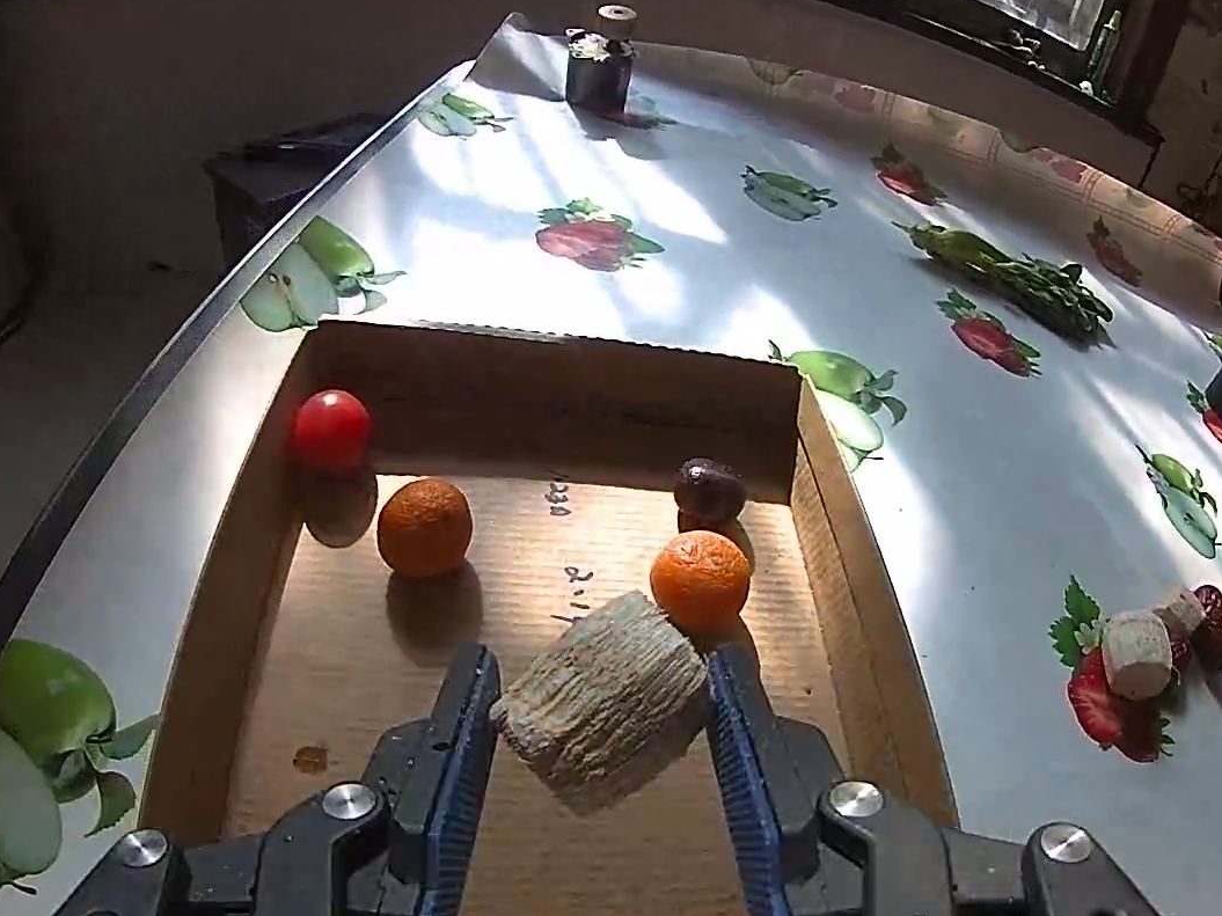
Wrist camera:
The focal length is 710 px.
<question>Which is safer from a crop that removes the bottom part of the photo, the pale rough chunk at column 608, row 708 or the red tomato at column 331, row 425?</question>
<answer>the red tomato</answer>
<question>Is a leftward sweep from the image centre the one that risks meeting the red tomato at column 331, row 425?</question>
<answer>yes</answer>
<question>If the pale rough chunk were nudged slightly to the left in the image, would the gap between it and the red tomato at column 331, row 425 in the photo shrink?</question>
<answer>yes</answer>
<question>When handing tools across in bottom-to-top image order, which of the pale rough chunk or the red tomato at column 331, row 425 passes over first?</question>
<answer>the pale rough chunk</answer>
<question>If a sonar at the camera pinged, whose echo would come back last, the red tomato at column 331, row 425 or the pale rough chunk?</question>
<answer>the red tomato</answer>
